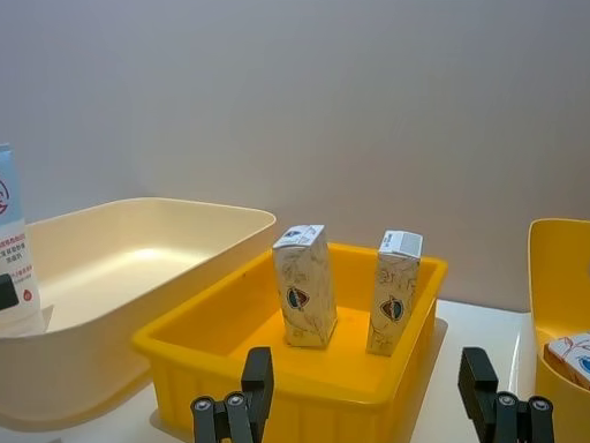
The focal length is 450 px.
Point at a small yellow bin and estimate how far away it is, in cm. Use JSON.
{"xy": [343, 400], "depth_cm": 24.5}
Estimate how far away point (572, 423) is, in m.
0.19
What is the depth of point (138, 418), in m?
0.33
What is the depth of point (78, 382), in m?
0.32
